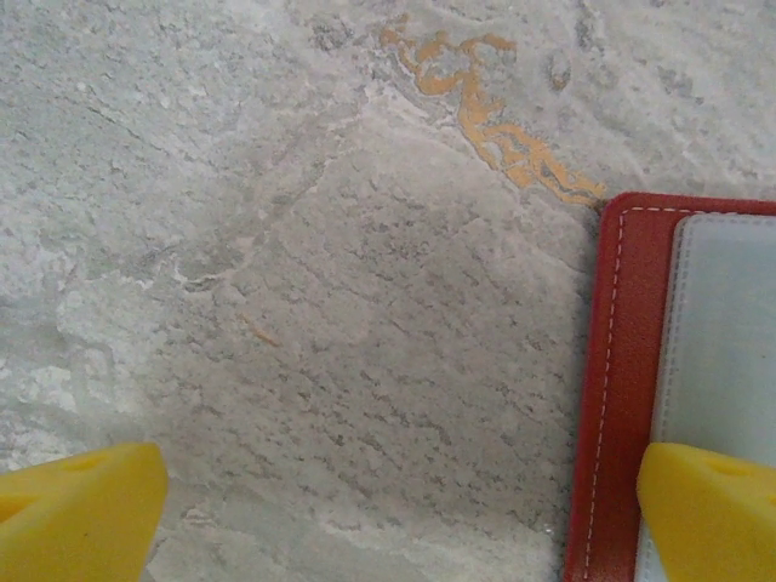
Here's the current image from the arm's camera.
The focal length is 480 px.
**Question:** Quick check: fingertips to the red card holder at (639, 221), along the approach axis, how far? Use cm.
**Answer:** about 2 cm

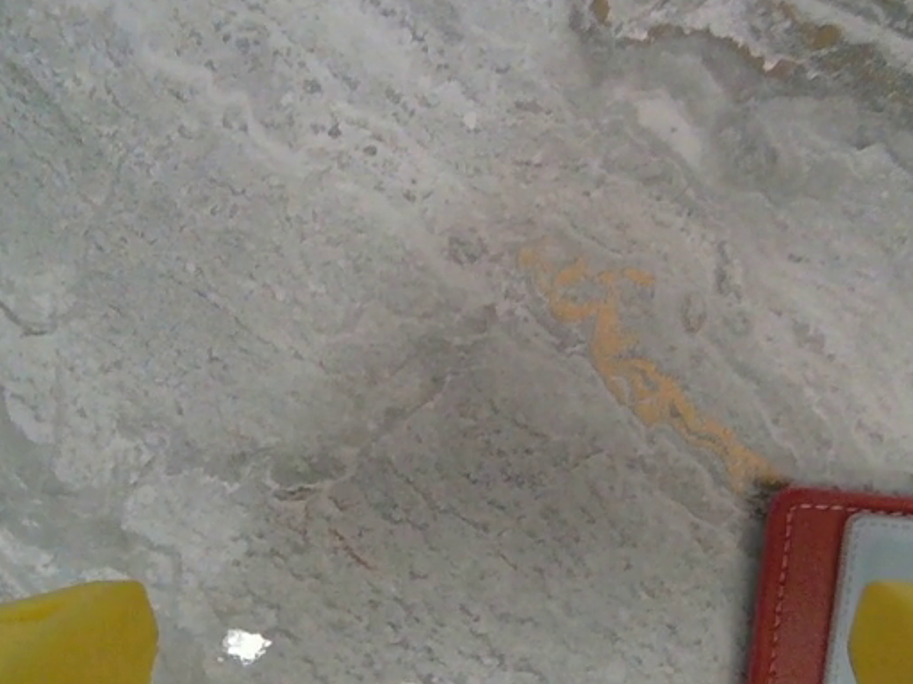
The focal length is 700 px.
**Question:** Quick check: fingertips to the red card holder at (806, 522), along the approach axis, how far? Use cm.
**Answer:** about 4 cm

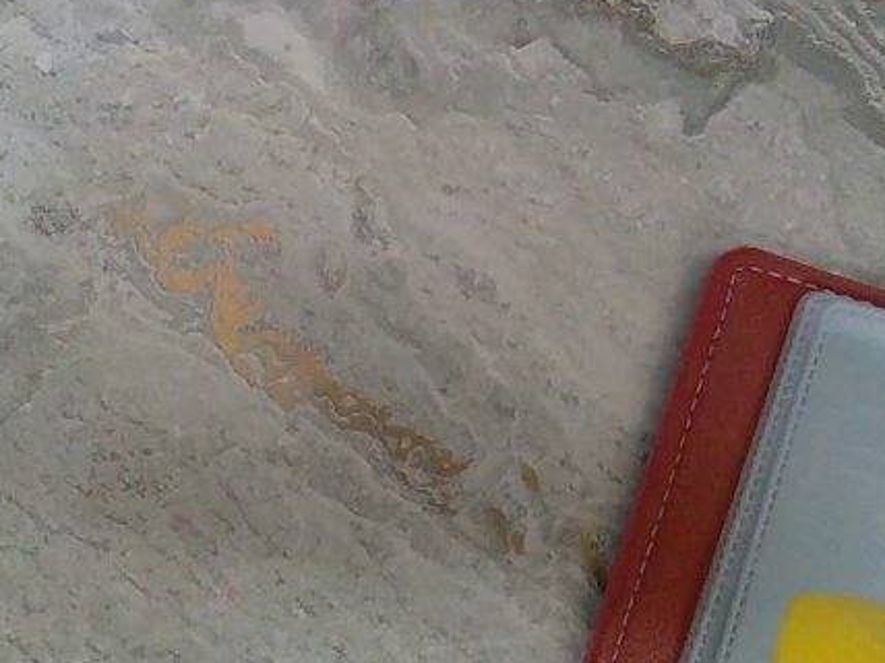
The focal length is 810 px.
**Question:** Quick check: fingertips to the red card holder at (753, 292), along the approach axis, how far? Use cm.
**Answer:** about 5 cm

